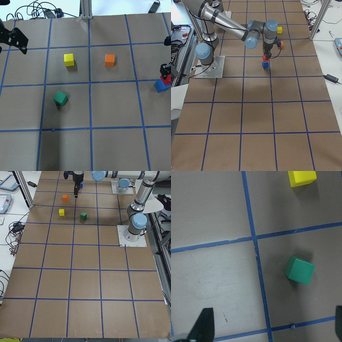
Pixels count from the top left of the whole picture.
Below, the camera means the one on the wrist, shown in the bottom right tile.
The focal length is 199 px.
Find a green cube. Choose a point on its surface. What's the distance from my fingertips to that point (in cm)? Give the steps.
Where the fingertips would meet: at (273, 311), depth ≈ 16.0 cm
Green cube: at (299, 270), depth ≈ 44.6 cm
Forward = object depth − fingertip depth = 44.6 − 16.0 = 28.6 cm
Right of the fingertips ≈ 8.2 cm
Down from the fingertips ≈ 1.0 cm
Distance = √(forward² + right² + down²) = √(28.6² + 8.2² + 1.0²) = 29.8 cm
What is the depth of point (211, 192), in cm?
47.6
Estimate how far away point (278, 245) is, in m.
0.493
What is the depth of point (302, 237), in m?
0.495
